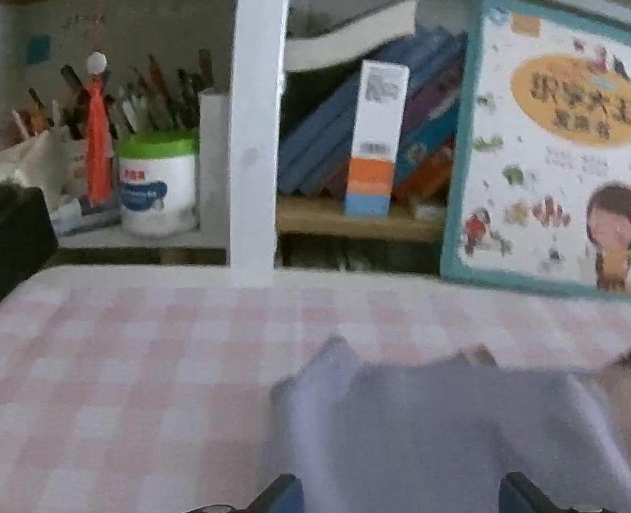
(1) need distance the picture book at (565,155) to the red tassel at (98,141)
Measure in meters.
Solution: Somewhere around 0.439 meters.
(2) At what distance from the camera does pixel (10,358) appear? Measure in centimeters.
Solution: Looks like 33.0 centimeters.
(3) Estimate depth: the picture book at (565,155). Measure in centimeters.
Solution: Looks like 46.2 centimeters.
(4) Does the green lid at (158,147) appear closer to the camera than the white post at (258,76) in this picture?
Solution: No
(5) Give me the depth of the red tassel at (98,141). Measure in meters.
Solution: Maybe 0.475 meters.
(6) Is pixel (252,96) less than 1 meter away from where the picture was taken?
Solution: Yes
